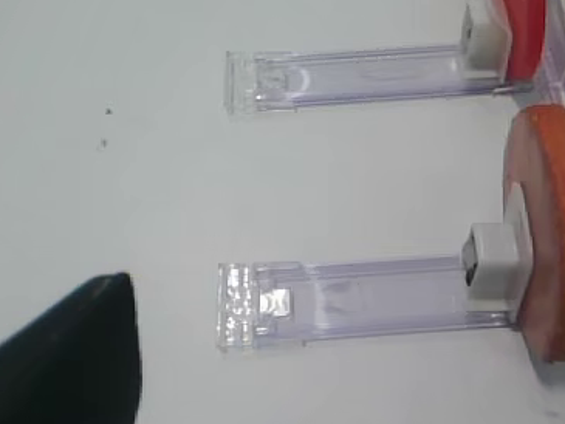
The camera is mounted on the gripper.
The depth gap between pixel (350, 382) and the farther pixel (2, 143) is 0.074 metres.
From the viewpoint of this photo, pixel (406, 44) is 0.365 metres away.
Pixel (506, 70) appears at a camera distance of 0.329 metres.
